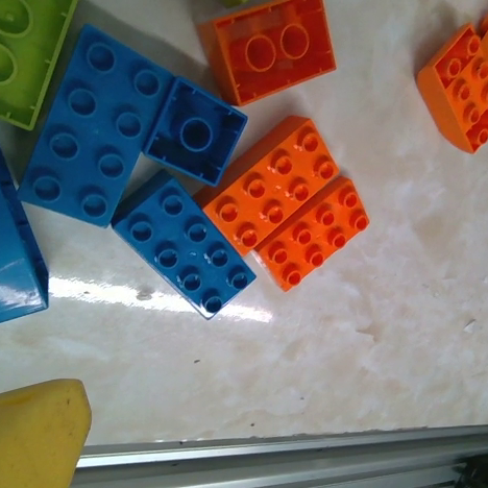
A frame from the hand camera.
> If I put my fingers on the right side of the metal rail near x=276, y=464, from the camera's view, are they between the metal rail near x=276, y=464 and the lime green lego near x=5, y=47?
No.
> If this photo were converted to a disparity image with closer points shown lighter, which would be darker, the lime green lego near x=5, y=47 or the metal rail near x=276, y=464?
The metal rail.
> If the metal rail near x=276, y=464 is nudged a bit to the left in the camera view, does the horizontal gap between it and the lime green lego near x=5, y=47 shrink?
Yes.
